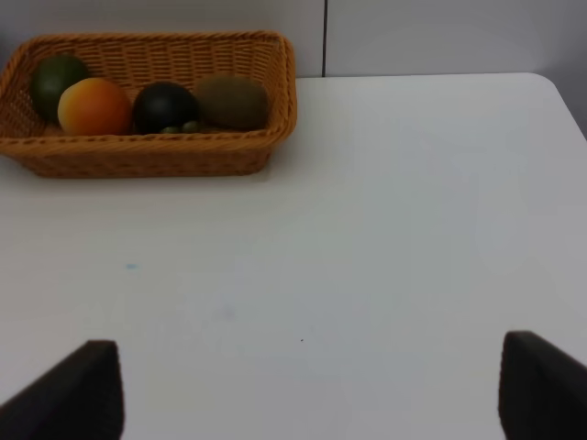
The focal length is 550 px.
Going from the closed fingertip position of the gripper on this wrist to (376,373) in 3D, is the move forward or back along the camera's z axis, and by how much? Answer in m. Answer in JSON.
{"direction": "forward", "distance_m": 0.284}

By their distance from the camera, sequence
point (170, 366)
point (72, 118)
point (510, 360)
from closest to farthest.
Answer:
point (510, 360) < point (170, 366) < point (72, 118)

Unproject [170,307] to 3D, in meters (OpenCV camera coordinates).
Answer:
(-0.099, 0.068, 0.447)

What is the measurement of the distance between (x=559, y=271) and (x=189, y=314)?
306mm

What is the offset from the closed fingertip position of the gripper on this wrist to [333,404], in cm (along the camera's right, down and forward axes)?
(2.4, 9.6, 26.8)

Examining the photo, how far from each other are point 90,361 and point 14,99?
1.724 ft

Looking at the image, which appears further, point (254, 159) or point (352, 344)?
point (254, 159)

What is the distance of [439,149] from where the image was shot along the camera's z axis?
577 mm

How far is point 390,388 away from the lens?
39.6 cm

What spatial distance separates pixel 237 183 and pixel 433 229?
194mm

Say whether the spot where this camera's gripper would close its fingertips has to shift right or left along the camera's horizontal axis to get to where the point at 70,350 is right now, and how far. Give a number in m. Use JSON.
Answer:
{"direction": "left", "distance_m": 0.048}

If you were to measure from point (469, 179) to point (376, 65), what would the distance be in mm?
199

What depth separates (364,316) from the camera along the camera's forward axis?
43.7 cm

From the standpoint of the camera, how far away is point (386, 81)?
2.195 feet

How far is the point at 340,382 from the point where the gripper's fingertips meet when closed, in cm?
29.4

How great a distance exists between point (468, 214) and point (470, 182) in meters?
0.045

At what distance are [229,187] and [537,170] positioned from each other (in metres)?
0.306

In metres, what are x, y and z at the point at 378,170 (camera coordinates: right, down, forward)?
(0.086, -0.054, 0.558)

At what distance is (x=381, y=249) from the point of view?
0.484m

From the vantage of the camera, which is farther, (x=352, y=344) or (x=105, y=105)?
(x=105, y=105)

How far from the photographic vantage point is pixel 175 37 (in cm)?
60.6

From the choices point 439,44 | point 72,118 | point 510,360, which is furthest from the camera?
point 439,44

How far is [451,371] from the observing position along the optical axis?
1.325 ft

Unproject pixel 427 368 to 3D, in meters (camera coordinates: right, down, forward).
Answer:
(0.098, 0.106, 0.405)

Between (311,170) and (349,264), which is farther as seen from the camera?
(311,170)

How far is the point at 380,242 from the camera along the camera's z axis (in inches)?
19.30

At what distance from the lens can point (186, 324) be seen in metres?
0.436
